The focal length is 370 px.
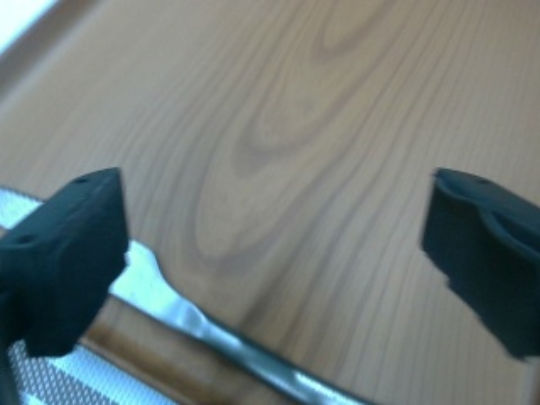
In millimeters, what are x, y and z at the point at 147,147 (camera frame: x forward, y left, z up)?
(159, 54, 24)

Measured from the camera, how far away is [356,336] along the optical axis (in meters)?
0.14

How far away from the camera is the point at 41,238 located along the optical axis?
0.06 metres

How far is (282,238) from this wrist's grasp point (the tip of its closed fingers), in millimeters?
42

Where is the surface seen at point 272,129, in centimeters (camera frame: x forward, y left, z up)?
(17.2, -0.1, 3.5)

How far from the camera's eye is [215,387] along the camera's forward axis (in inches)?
5.08

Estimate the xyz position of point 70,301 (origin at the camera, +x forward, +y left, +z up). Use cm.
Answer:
(6.7, 3.8, -1.9)

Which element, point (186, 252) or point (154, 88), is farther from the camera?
point (154, 88)

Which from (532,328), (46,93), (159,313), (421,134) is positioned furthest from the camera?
(421,134)

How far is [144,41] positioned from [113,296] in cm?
12.6

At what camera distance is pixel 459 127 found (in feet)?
0.62

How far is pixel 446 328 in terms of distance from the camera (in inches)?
5.94

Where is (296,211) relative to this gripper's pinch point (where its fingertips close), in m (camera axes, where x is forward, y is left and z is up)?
(0.046, -0.007, 0.002)

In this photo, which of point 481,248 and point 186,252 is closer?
point 481,248

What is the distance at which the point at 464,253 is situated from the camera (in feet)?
0.27

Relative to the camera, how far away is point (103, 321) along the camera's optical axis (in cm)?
13.1

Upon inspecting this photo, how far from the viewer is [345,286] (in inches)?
5.93

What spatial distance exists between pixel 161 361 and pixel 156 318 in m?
0.01

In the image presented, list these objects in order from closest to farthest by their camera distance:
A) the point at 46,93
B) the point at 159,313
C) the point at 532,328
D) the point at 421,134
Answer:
the point at 532,328, the point at 159,313, the point at 46,93, the point at 421,134

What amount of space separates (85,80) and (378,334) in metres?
0.17

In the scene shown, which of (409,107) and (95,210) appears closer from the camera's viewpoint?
(95,210)

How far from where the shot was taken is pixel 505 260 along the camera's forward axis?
0.235ft

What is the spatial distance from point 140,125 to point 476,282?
14.2 centimetres

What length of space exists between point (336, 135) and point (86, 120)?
11.6 cm

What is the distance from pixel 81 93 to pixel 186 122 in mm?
51

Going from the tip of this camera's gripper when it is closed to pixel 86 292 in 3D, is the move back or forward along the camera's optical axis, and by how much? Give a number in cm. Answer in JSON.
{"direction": "back", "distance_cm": 4.0}

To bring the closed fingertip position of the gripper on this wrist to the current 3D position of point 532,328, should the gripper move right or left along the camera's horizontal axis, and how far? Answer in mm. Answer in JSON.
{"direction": "right", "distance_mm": 43}
